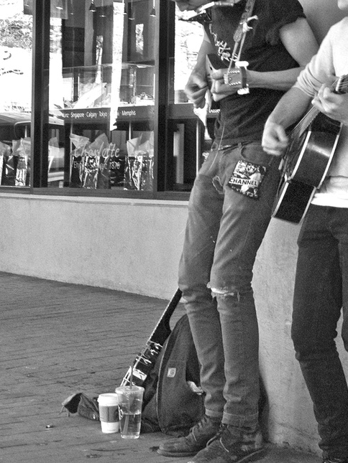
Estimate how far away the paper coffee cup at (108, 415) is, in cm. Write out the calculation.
Endpoints: (107, 393), (109, 433)
Actual span ≈ 17.0 cm
Apparent span = √((109 - 107)² + (433 - 393)²) = 40 px
Focal length ≈ 1150 px
Depth = focal length × actual span / apparent span = 1150 × 17.0 / 40 = 488.8 cm
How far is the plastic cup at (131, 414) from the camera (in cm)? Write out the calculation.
Endpoints: (132, 383), (128, 438)
Actual span ≈ 22.9 cm
Apparent span = √((132 - 128)² + (438 - 383)²) = 55 px
Depth = focal length × actual span / apparent span = 1150 × 22.9 / 55 = 478.8 cm
